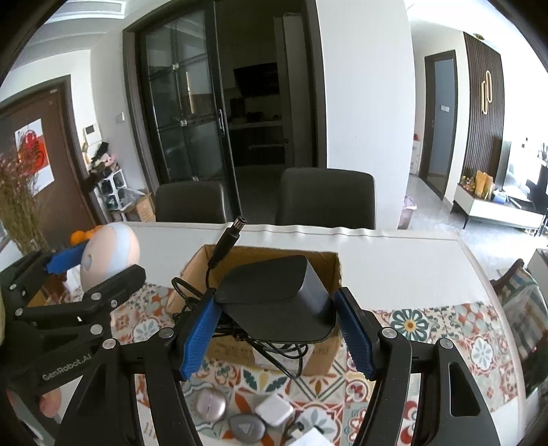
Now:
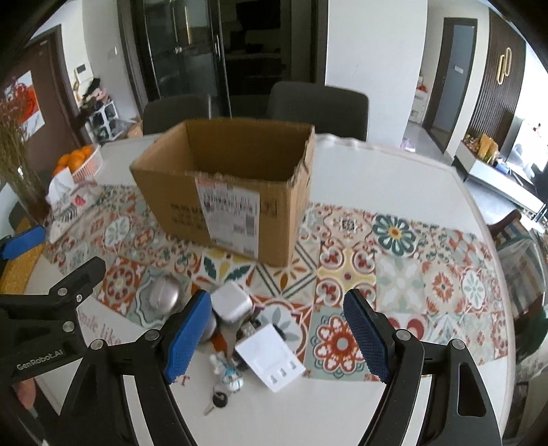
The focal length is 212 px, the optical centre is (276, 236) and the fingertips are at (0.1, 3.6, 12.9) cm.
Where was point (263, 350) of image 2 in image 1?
[308, 445]
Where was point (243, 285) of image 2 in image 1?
[282, 394]
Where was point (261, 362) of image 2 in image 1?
out of view
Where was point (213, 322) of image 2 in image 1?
[261, 426]
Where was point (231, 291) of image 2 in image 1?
[275, 403]
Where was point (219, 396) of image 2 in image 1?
out of view
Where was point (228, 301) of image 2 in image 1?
[274, 411]
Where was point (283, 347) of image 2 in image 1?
[323, 439]
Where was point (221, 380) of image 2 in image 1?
out of view
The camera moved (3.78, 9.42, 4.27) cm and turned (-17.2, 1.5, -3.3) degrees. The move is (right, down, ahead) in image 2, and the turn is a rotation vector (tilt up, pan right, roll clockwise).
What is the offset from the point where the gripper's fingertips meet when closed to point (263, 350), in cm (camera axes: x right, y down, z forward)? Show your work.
Same point in image 1: (308, 445)
Lens distortion: too large to triangulate
Depth: about 20.9 cm
Right of the camera: about -1.4 cm
Down from the camera: about 12.6 cm
From the fingertips = (right, down, depth) - fingertips = (-1.4, 12.6, 20.9) - (0.1, 3.6, 12.9) = (-1.5, 9.0, 8.0) cm
Between the fingers? no
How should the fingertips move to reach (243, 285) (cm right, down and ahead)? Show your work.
Same point in image 1: (282, 394)
Lens distortion: significant, but it mostly cancels in the depth
With the camera's turn undone = (282, 394) rotated by (17.2, -1.5, 3.3) degrees = (270, 311)
Parallax in x = 270 - 243 = 27 px
Pixels from centre = 270 - 276 = -6 px
Depth = (focal length * move right - pixels from centre * move ahead) / parallax = (212 * 3.78 - (-6) * 4.27) / 27 = (801.36 - (-25.62)) / 27 = 826.98 / 27 = 30.6 cm
Right of the camera: about -5.0 cm
Down from the camera: about 7.3 cm
From the fingertips = (right, down, depth) - fingertips = (-5.0, 7.3, 30.6) - (0.1, 3.6, 12.9) = (-5.1, 3.7, 17.7) cm
Between the fingers? no
